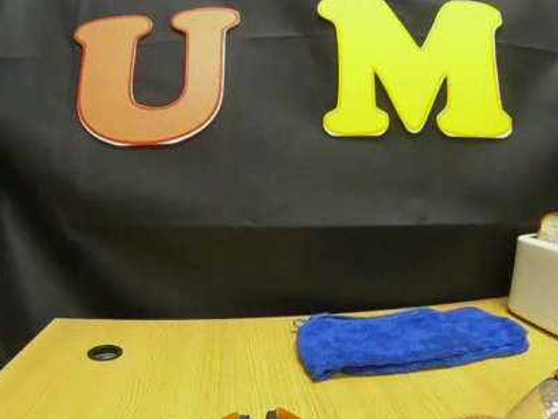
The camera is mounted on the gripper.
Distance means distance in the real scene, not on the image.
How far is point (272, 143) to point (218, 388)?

About 42.4 cm.

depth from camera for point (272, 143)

About 68.9 cm.

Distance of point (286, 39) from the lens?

About 69.0 cm.

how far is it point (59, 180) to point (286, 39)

About 46.6 cm.

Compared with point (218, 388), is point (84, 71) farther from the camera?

Yes.

